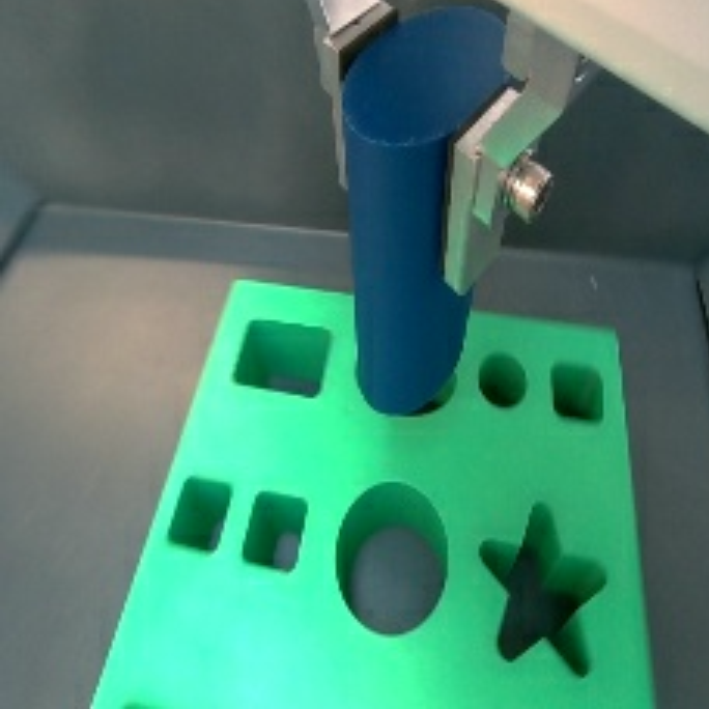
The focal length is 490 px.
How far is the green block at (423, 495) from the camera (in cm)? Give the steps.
Real size ≈ 23.2 cm
Opposite edges: (163, 495), (632, 495)
Size in the image = 632 - 163 = 469 px
Depth = focal length * real size / size in the image = 490 * 23.2 / 469 = 24.2 cm
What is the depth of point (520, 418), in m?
0.25
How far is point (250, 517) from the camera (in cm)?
23.8
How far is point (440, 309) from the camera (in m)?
0.15
